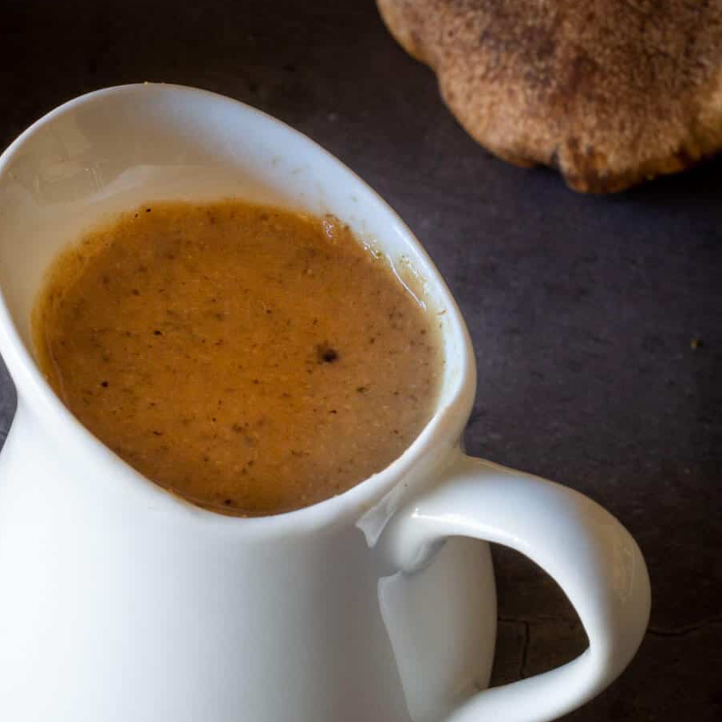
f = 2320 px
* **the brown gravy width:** 2.3 inches
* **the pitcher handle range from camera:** 11.6 inches
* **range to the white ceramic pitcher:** 12.2 inches
